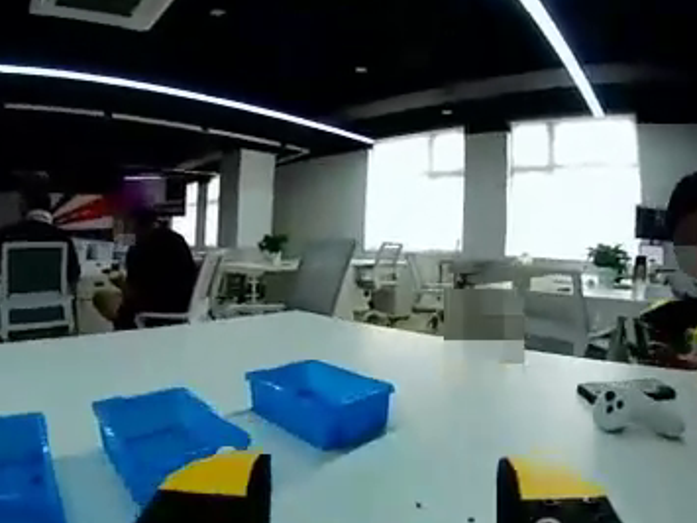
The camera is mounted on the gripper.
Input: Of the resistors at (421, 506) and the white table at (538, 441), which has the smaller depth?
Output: The resistors is closer.
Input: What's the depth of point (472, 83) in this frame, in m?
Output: Around 4.069 m.
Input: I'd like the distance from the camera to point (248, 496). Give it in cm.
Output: Maybe 8.7 cm.
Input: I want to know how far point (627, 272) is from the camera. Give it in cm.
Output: Somewhere near 283.0 cm.
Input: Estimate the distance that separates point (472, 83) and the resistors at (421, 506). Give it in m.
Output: The distance is about 4.506 m.
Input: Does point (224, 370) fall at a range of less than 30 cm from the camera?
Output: no
